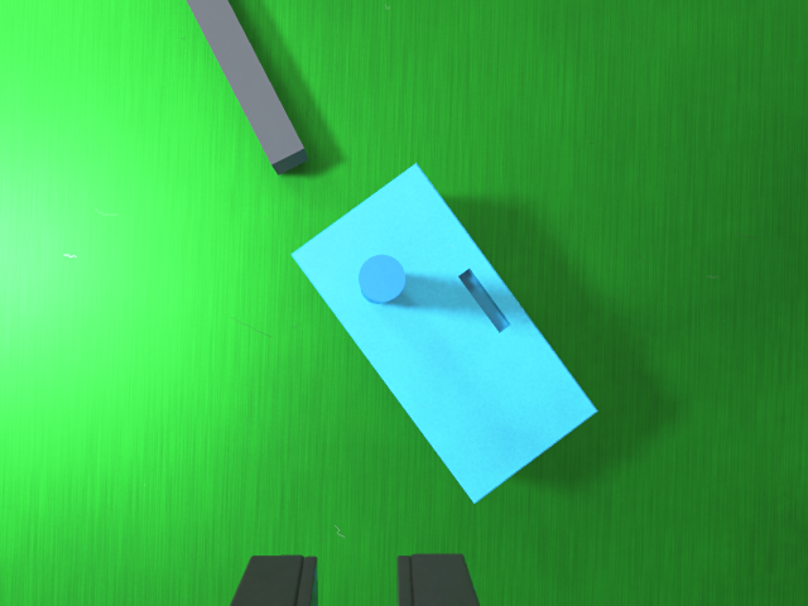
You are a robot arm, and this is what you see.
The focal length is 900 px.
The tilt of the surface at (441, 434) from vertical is 90°.
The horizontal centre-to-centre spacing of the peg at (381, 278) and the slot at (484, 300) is 1.2 inches.
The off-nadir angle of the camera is 3°.
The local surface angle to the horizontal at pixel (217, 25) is 0°.
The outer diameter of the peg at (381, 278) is 0.4 inches.
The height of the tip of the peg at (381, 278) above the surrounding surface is 2.7 inches.
